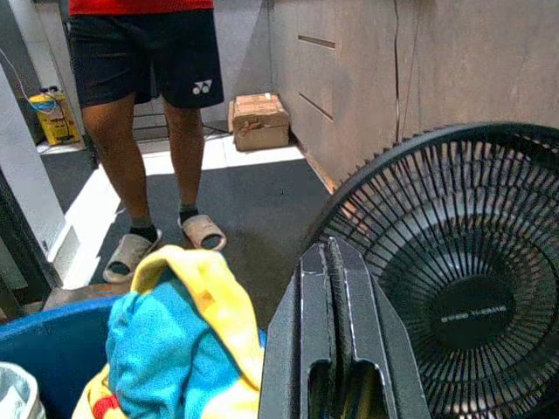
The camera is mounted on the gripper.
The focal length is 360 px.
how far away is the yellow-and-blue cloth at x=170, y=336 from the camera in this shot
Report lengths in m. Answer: 0.264
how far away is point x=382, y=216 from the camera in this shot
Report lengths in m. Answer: 0.320
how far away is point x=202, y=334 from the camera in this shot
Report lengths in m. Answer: 0.269
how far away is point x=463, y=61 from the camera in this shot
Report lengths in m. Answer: 0.659
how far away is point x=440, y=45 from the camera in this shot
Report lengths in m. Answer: 0.713
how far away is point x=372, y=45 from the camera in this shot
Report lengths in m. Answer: 0.992
